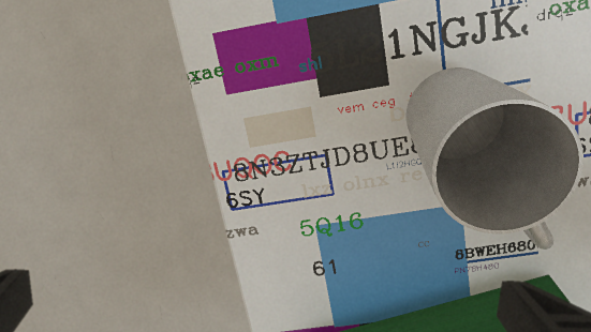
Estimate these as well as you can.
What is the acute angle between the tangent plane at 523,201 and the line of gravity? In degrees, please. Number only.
3
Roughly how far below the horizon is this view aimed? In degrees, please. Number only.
67
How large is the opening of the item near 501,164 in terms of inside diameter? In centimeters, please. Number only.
7
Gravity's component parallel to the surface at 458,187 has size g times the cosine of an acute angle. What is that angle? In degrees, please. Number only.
3
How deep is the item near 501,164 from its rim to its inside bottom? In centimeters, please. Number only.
9
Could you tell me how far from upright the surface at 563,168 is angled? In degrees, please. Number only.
2
